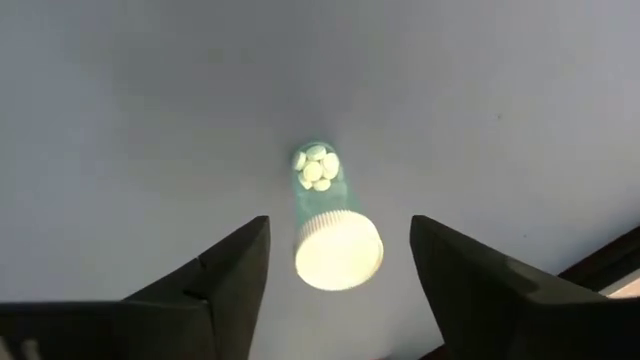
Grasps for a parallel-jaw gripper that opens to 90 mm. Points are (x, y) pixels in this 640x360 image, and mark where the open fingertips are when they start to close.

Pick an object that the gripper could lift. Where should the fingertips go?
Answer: [[264, 218], [391, 189]]

